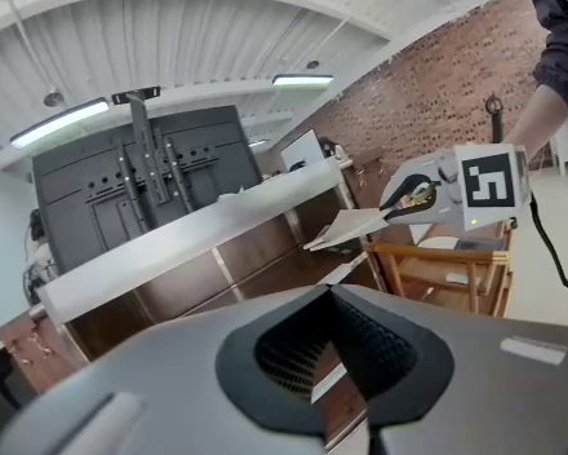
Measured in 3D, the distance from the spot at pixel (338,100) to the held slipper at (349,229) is 4.3 m.
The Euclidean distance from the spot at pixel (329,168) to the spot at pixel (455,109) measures 3.1 m.
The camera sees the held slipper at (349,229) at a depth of 0.3 m.
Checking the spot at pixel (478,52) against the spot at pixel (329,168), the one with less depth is the spot at pixel (329,168).
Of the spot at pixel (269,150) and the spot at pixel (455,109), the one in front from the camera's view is the spot at pixel (455,109).
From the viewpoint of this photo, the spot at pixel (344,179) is 0.5 m away.
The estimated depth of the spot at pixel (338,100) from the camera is 3.5 m.
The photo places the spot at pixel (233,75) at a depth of 2.5 m.
